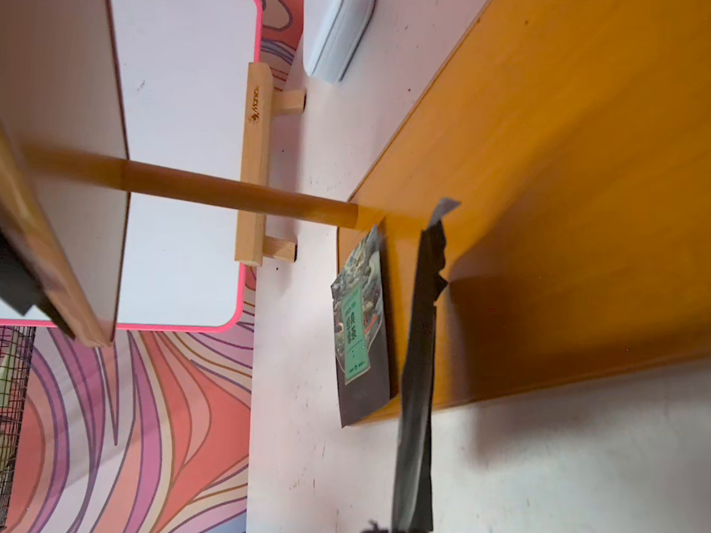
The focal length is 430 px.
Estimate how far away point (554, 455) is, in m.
0.131
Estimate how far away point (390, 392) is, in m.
0.206
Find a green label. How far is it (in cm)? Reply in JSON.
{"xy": [352, 301], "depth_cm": 24.7}
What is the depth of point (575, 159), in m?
0.119
